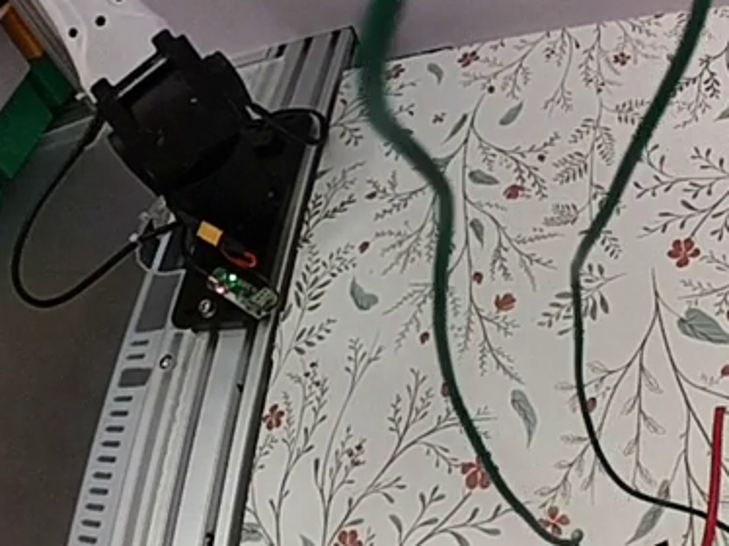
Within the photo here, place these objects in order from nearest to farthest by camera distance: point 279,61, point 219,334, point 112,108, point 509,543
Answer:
1. point 509,543
2. point 112,108
3. point 219,334
4. point 279,61

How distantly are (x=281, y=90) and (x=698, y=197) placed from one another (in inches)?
14.75

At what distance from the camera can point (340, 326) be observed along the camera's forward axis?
1.319 ft

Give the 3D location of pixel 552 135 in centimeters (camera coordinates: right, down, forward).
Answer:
(12.5, -9.2, 42.5)

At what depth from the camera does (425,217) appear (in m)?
0.425

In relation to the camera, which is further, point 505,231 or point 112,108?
point 505,231

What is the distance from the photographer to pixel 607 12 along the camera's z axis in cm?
52.9

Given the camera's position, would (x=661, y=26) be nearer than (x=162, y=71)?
No

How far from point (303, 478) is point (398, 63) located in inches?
13.71

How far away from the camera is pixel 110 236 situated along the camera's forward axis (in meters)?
0.554

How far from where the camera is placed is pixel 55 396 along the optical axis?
469 millimetres

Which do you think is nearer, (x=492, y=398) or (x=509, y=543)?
(x=509, y=543)

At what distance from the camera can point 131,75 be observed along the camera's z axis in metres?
0.363

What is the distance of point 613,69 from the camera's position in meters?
0.441

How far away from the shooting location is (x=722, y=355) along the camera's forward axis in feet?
0.972

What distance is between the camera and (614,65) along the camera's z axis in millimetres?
442

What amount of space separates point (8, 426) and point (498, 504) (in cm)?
38.8

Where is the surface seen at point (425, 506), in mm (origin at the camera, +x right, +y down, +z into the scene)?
(28, 116, 317)

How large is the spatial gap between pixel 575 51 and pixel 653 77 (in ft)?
0.226

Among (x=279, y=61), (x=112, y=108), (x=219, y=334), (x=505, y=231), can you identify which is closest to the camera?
(x=112, y=108)

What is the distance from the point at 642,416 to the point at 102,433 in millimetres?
343

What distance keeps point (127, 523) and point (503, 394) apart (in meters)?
0.243

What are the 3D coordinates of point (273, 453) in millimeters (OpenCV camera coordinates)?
(-53, 102, 369)
